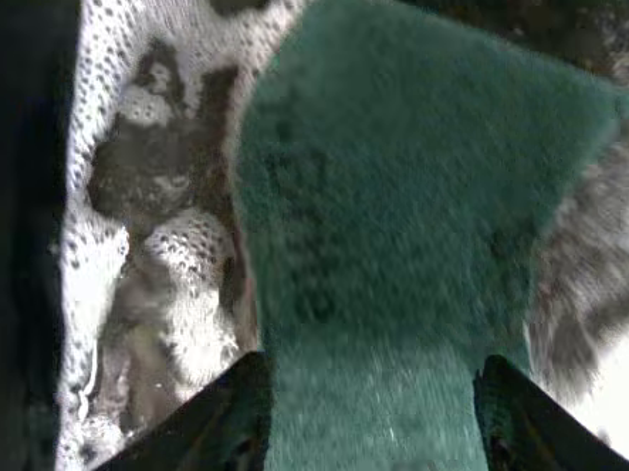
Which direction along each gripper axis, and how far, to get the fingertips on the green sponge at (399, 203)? Right 0.3 inches, then up 1.2 inches, then forward 0.8 inches
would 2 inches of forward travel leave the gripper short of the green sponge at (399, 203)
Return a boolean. False
